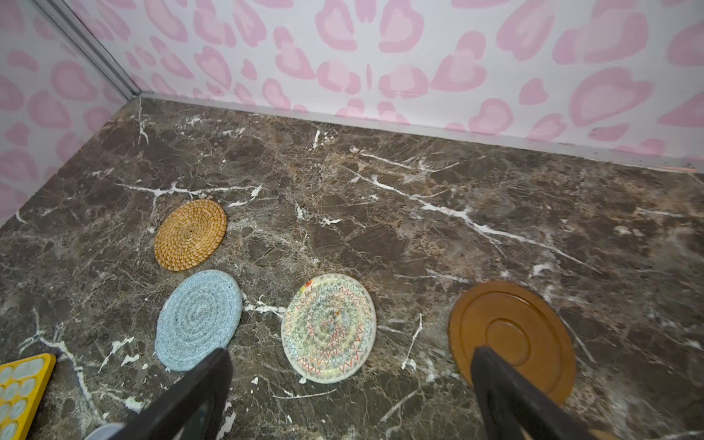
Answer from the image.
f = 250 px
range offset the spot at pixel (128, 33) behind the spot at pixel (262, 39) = 3.1 inches.
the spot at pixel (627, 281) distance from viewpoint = 10.2 inches.
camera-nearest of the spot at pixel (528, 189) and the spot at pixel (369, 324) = The spot at pixel (369, 324).
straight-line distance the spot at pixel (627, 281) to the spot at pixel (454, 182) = 7.9 inches.
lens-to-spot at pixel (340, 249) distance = 12.5 inches.
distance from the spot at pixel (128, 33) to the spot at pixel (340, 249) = 22.4 inches.
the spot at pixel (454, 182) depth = 13.5 inches.
